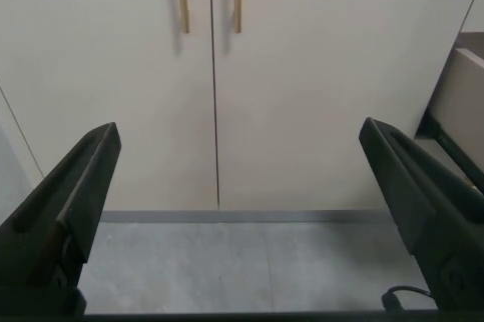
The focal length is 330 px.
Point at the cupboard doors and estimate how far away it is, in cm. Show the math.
Pixel: (298, 73)
Opposite edges: (215, 86), (434, 86)
Size in pixels = 434 - 215 = 219 px
Actual size ≈ 39.3 cm
Distance = focal length * actual size / size in pixels = 330 * 39.3 / 219 = 59.2 cm
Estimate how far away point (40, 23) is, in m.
0.53
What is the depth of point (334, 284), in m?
0.76
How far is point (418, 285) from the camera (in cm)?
74.5
